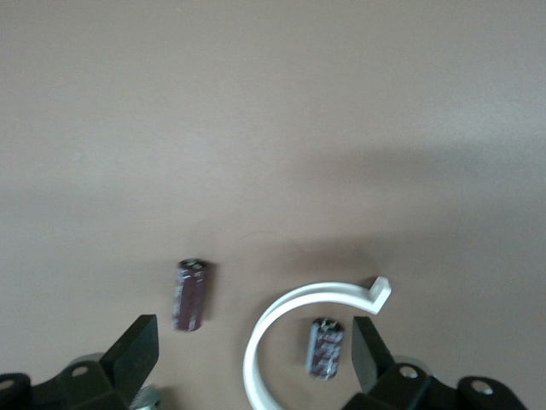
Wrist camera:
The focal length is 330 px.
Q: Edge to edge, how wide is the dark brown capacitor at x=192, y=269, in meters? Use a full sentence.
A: The real-world width of the dark brown capacitor at x=192, y=269 is close to 0.025 meters.
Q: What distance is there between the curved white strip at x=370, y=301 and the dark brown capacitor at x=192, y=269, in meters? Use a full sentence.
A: Between the curved white strip at x=370, y=301 and the dark brown capacitor at x=192, y=269, the distance is 0.162 meters.
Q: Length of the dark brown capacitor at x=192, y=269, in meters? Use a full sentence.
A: Lengthwise, the dark brown capacitor at x=192, y=269 comes in at around 0.067 meters.
